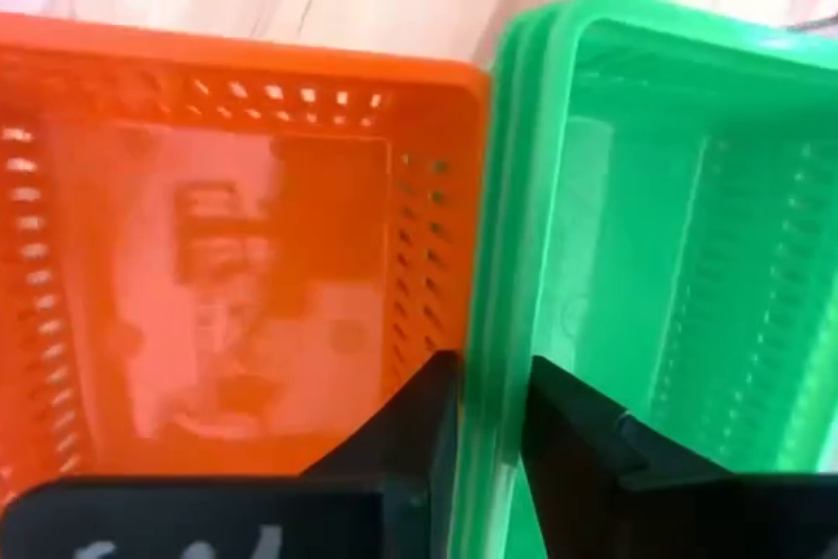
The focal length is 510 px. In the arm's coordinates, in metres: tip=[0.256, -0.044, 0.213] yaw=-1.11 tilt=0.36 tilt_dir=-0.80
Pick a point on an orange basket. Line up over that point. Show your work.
Orange basket: pixel (214, 194)
Spot straight below the gripper: (387, 272)
Gap right in the picture ≈ -0.060 m
Gap up in the picture ≈ 0.031 m
Picture right, in the arm's axes = (cos(yaw), sin(yaw)) = (cos(-1.11), sin(-1.11)) = (0.445, -0.896)
Picture up, in the arm's axes = (-sin(yaw), cos(yaw)) = (0.896, 0.445)
Move = gap right × picture right + gap up × picture up = -0.060 × (0.445, -0.896) + 0.031 × (0.896, 0.445) = (0.001, 0.068) m
Goal = tip + move = (0.256, -0.044) + (0.001, 0.068) = (0.257, 0.024) m
Distance to move = √(0.001² + 0.068²) = 0.068 m
Already lined up (within 0.02 m)? 0.068 ≥ 0.02, so no
